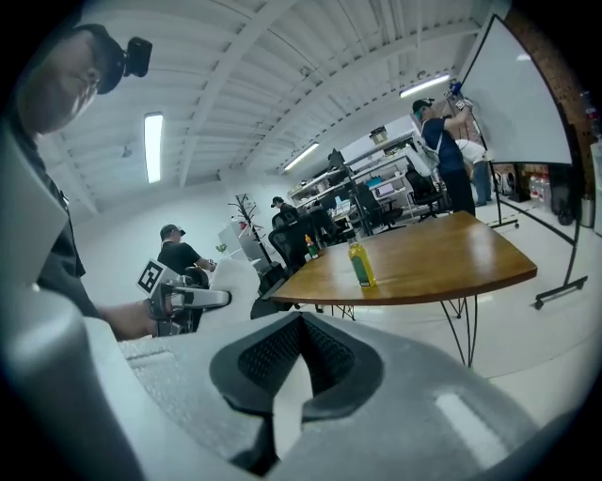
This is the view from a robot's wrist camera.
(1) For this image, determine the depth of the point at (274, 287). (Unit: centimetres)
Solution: 110.9 centimetres
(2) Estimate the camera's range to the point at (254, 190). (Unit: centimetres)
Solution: 350.9 centimetres
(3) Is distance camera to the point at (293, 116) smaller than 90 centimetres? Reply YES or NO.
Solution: NO
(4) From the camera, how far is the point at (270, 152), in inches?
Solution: 130.7 inches
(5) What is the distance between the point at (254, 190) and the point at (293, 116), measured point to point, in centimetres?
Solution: 200.1 centimetres
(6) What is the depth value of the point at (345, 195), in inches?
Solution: 116.2 inches
